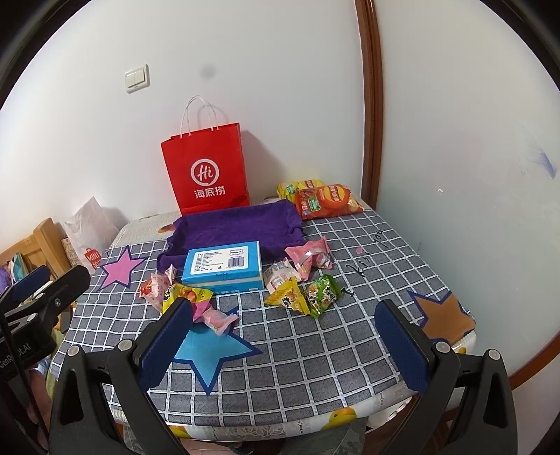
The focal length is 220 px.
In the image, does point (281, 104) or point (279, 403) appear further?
point (281, 104)

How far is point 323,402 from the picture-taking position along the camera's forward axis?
0.234 m

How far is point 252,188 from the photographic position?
76.2 centimetres

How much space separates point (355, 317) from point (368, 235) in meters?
0.267

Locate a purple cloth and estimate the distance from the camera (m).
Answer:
(238,231), 0.584 m

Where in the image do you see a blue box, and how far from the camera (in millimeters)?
(223, 268), 390 millimeters

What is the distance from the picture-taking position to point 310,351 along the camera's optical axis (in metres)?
0.303

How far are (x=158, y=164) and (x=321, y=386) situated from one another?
2.543 ft

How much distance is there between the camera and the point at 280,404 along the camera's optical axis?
234 mm

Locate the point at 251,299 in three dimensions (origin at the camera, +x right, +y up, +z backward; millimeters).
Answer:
(-63, -116, -396)

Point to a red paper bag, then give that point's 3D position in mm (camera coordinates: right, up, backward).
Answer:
[207,168], at (-222, 200, -565)

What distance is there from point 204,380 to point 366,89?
936 mm

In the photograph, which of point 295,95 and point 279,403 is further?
point 295,95

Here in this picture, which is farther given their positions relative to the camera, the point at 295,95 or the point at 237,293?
the point at 295,95

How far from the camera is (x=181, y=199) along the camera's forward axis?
0.611 m

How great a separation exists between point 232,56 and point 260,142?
0.324 m

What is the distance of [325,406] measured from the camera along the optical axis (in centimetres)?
22.8

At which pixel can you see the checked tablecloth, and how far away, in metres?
(315, 350), 0.304 metres

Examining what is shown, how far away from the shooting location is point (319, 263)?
436 mm

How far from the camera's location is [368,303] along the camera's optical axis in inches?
14.32

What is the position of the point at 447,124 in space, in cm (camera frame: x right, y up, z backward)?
(41.8, 29.4, -37.5)
